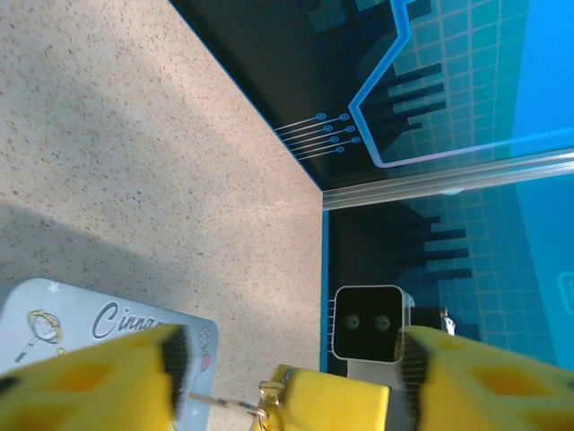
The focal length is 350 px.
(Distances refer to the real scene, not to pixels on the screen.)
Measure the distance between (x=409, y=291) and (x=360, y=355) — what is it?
595 millimetres

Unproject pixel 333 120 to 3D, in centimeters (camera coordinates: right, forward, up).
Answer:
(8.7, 65.5, 17.7)

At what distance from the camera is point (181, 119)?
0.421 metres

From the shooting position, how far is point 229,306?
1.492 ft

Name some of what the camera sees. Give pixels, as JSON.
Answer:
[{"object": "thin dark metal key", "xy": [220, 402]}]

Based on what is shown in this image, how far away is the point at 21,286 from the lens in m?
0.176

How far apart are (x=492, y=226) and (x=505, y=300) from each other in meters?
0.150

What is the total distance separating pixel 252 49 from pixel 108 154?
0.976 ft

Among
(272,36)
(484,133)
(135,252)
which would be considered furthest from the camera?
(484,133)

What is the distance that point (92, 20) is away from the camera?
12.80 inches

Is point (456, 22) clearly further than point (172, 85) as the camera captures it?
Yes

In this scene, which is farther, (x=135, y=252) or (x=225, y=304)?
(x=225, y=304)

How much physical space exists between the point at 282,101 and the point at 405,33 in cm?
22.5

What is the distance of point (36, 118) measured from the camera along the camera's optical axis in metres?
0.266

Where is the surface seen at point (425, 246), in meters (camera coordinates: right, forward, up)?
(0.303, 0.761, -0.069)

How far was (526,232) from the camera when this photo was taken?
26.89 inches

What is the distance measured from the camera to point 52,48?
0.285m

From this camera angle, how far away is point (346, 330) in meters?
0.203
